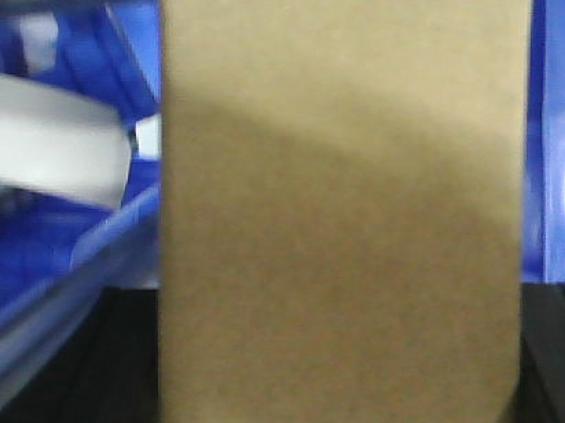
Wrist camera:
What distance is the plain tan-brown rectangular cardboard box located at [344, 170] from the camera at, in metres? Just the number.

0.09

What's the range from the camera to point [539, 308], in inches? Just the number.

4

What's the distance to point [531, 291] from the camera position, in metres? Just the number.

0.10

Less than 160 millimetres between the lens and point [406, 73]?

Yes.

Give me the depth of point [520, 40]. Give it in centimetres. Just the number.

9

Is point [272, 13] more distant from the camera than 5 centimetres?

Yes.

